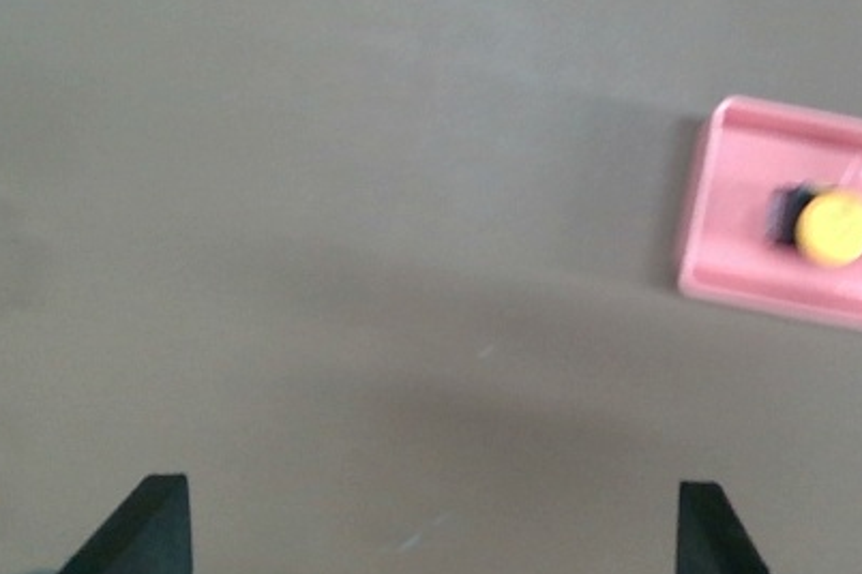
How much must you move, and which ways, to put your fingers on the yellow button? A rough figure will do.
About 20 cm right, 1 cm up and 28 cm forward.
